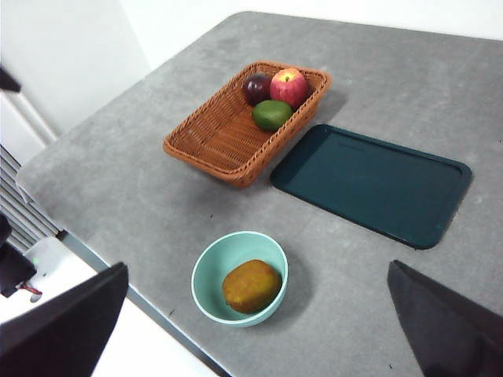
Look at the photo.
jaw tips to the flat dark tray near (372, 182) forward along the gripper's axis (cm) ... 39.9
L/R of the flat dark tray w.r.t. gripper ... right
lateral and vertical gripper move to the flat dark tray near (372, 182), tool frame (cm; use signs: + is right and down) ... (17.3, 11.5)
